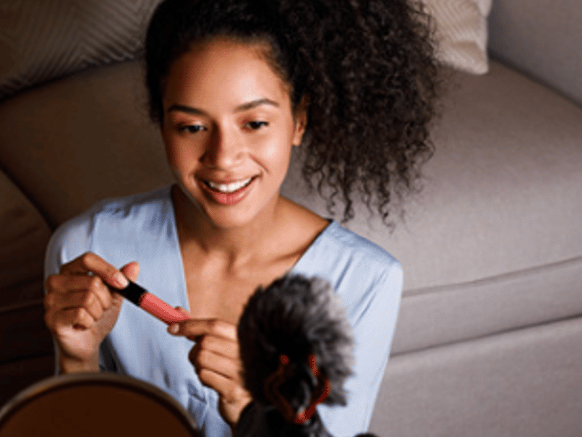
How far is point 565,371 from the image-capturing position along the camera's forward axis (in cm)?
213

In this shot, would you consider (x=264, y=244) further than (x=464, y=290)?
No

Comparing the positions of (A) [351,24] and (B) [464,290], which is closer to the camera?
(A) [351,24]

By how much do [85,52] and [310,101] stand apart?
918mm

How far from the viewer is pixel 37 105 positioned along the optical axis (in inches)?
88.1

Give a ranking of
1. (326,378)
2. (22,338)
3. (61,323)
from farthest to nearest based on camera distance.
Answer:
(22,338) > (61,323) > (326,378)

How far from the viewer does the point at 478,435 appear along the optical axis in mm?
2094

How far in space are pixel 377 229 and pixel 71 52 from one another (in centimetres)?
66

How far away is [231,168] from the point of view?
4.50 feet

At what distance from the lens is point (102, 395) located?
2.46ft

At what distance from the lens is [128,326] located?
150 centimetres

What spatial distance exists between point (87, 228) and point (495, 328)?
77 cm

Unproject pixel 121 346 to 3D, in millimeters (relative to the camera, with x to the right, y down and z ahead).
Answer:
(-186, 140, 1502)

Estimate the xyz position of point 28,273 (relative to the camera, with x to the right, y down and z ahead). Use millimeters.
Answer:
(-365, 77, 1909)

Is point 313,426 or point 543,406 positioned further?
point 543,406

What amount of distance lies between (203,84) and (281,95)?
0.10 meters

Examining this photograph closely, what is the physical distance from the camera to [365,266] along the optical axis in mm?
1523

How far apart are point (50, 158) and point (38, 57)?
0.82ft

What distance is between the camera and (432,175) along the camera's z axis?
6.65 feet

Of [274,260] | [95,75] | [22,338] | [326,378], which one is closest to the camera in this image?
[326,378]

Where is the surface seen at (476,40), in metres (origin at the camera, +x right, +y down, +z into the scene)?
(0.32, -0.30, 2.38)

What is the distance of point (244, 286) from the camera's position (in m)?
1.53

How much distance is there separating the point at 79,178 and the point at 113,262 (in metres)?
0.52
